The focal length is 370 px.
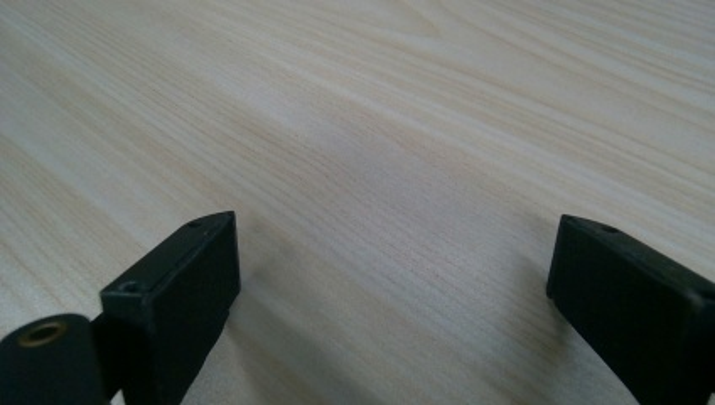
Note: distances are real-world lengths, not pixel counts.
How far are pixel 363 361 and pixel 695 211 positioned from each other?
0.112 meters

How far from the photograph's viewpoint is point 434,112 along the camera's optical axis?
133mm

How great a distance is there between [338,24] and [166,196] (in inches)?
3.88

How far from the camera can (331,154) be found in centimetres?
12.5

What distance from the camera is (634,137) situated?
0.416 ft

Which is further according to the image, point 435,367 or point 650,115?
point 650,115

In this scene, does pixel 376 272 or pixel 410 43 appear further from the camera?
pixel 410 43

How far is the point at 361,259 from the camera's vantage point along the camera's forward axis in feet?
0.353

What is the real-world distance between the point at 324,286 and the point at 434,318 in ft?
0.103

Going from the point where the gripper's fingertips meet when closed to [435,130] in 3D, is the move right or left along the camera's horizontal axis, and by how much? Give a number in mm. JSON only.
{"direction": "right", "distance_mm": 19}

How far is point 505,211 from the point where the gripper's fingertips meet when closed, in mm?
38

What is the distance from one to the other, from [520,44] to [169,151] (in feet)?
0.464

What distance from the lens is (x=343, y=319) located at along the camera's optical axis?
0.100 metres

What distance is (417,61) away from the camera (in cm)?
14.5

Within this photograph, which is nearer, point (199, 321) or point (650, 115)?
point (199, 321)

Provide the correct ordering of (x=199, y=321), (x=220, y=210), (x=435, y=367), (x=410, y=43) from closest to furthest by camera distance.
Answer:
(x=199, y=321)
(x=435, y=367)
(x=220, y=210)
(x=410, y=43)

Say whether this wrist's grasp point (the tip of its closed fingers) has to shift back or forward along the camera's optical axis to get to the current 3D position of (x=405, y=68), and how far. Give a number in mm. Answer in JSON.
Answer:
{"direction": "forward", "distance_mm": 31}

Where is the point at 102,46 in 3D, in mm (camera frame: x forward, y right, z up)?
(151, -106, 65)

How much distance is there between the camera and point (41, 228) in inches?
4.46

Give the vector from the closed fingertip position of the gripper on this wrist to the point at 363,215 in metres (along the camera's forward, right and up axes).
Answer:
(0.002, -0.007, 0.003)

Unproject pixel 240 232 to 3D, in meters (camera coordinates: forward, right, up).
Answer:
(0.112, -0.036, -0.009)

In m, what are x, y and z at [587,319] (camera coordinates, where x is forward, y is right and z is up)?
(0.075, 0.048, -0.024)

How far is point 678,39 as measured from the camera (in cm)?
15.0

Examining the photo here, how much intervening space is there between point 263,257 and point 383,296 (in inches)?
1.45

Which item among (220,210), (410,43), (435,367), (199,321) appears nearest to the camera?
(199,321)

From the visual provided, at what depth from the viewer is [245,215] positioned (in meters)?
0.115

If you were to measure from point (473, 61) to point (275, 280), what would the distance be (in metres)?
0.112
